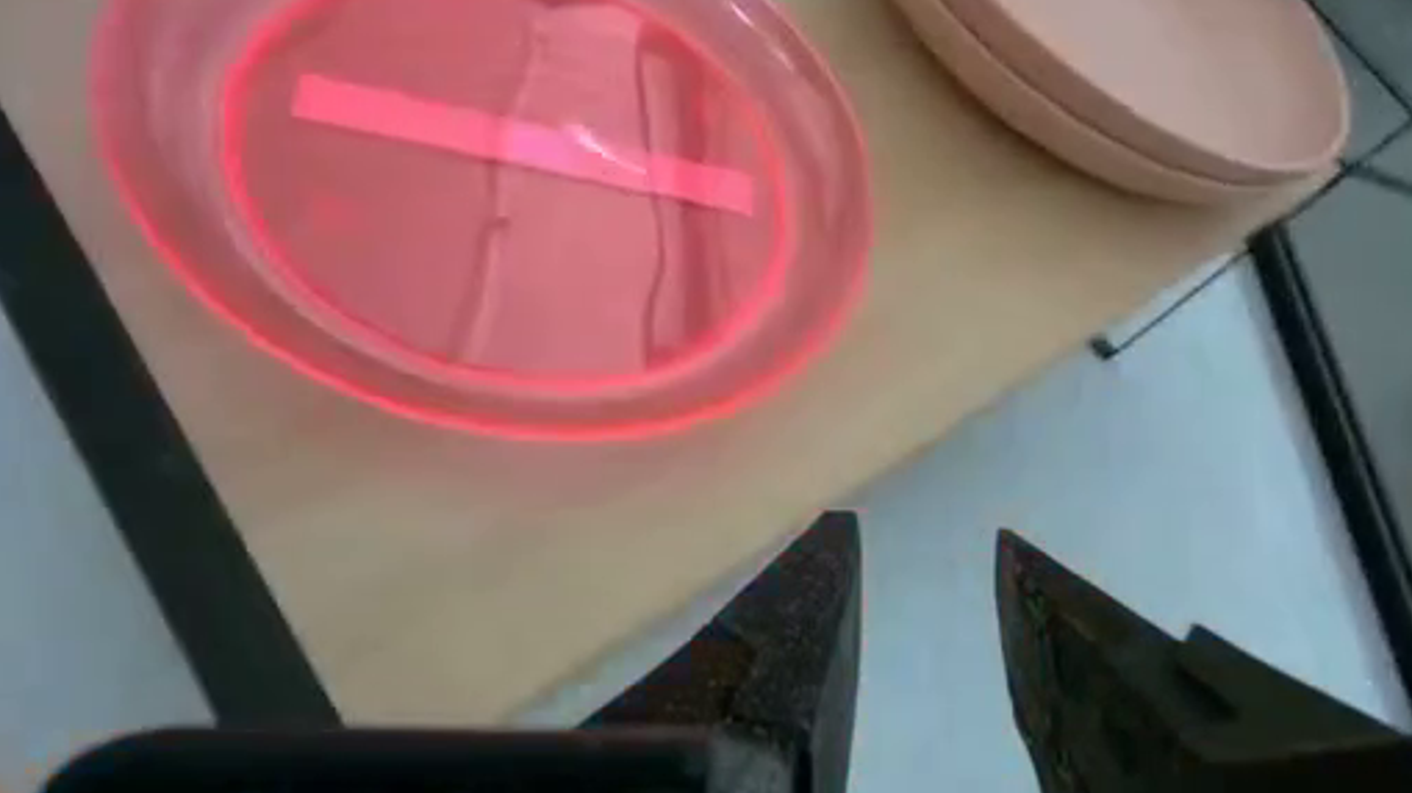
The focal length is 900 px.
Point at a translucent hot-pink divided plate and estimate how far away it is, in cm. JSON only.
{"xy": [481, 137], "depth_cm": 19.1}
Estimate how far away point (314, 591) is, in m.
0.140
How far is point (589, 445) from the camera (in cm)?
17.0
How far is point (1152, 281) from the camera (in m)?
0.265
